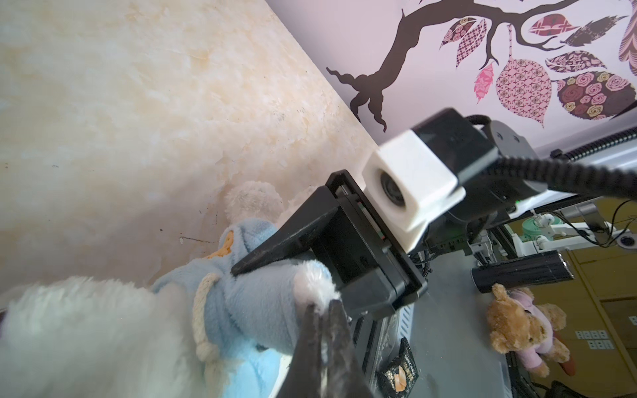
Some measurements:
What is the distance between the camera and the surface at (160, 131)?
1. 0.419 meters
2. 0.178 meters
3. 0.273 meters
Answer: 3
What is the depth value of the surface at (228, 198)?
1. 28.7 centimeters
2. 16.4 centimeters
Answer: 1
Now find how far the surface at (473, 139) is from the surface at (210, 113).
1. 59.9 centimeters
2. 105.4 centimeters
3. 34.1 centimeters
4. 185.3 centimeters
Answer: 3
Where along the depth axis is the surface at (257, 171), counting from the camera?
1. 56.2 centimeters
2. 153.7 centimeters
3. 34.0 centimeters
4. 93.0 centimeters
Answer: 3
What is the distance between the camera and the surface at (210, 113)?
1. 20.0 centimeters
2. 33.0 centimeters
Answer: 2
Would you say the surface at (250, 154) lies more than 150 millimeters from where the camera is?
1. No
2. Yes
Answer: 2
